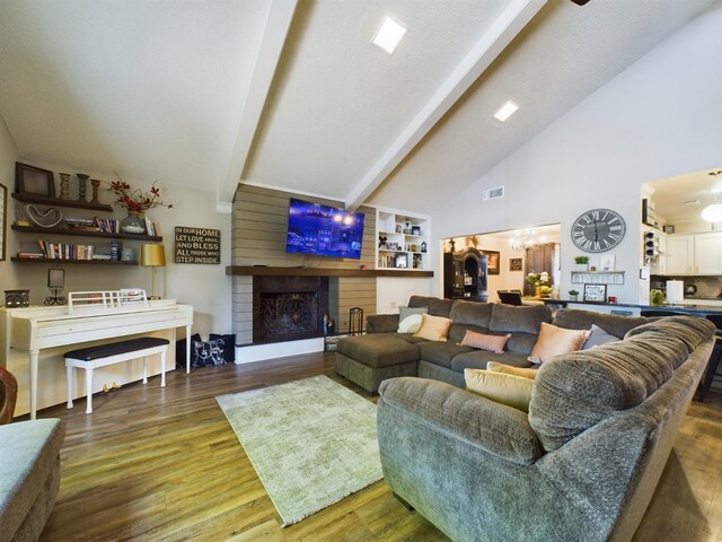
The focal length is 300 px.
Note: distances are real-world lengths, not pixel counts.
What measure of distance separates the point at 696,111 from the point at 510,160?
6.82 ft

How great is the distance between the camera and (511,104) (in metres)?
3.96

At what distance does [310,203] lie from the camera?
444 centimetres

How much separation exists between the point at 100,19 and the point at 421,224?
213 inches

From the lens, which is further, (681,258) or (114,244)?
(681,258)

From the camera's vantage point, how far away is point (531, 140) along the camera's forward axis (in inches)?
185

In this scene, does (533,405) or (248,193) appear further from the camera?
(248,193)

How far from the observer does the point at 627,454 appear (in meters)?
0.80

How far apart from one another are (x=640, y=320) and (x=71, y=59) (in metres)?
5.19

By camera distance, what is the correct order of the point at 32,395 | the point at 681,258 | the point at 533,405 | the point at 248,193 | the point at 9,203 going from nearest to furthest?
the point at 533,405 → the point at 32,395 → the point at 9,203 → the point at 248,193 → the point at 681,258

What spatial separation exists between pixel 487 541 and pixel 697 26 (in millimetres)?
5356

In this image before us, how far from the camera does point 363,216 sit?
5004 millimetres

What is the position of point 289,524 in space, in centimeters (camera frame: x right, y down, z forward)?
(-36, 126, 147)

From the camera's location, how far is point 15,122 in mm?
2850

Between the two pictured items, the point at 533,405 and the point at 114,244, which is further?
the point at 114,244

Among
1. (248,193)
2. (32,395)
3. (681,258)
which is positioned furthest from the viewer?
(681,258)

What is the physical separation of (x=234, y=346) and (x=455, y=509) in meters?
3.70

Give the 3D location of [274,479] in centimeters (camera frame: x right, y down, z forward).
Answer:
(-52, 126, 179)

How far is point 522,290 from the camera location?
8641 millimetres

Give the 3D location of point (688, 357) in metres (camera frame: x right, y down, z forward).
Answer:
(1.55, 0.41, 1.40)

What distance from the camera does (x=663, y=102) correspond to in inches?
139

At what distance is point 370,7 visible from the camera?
251 cm

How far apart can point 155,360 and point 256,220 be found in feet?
7.19
